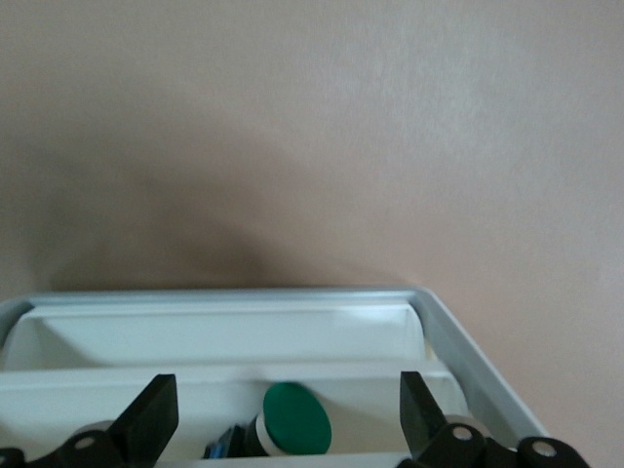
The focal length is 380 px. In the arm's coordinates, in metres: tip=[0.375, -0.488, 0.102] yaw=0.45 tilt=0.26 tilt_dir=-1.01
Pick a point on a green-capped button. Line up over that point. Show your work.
Green-capped button: at (297, 420)
Spot straight below the gripper: (295, 275)
Offset right in the picture: about 0.002 m
Offset up in the picture: about -0.023 m
Picture right, in the arm's axes = (cos(yaw), sin(yaw)) = (cos(0.45), sin(0.45)) = (0.900, 0.435)
Picture up, in the arm's axes = (-sin(yaw), cos(yaw)) = (-0.435, 0.900)
Move = offset right * picture right + offset up * picture up = 0.002 * (0.900, 0.435) + (-0.023) * (-0.435, 0.900) = (0.012, -0.020) m
New position = tip + move = (0.375, -0.488) + (0.012, -0.020) = (0.387, -0.508) m
Distance to move = sqrt(0.012^2 + (-0.020)^2) = 0.023 m
Already lined up (within 0.02 m)? 0.023 >= 0.02, so no
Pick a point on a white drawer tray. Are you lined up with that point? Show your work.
White drawer tray: at (194, 390)
Spot straight below the gripper: (295, 275)
Offset right in the picture: about -0.049 m
Offset up in the picture: about -0.018 m
Picture right, in the arm's axes = (cos(yaw), sin(yaw)) = (cos(0.45), sin(0.45)) = (0.900, 0.435)
Picture up, in the arm's axes = (-sin(yaw), cos(yaw)) = (-0.435, 0.900)
Move = offset right * picture right + offset up * picture up = -0.049 * (0.900, 0.435) + (-0.018) * (-0.435, 0.900) = (-0.036, -0.038) m
New position = tip + move = (0.375, -0.488) + (-0.036, -0.038) = (0.339, -0.526) m
Distance to move = sqrt((-0.036)^2 + (-0.038)^2) = 0.052 m
Lined up (within 0.02 m)? 0.052 >= 0.02, so no
